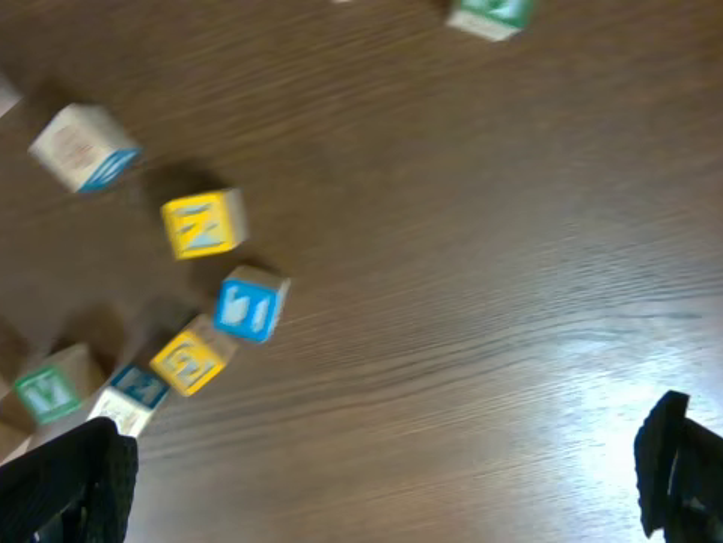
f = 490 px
The surface at (x=591, y=317) lies at roughly 30.2 cm from the camera.
The distance between the lens and the surface at (x=261, y=397) is 31.8 cm.
Along the camera's viewing axis, the surface at (x=39, y=252) is 29.3 cm out.
Measured from the camera, the farther of the surface at (x=53, y=279) and the surface at (x=195, y=518) is the surface at (x=195, y=518).
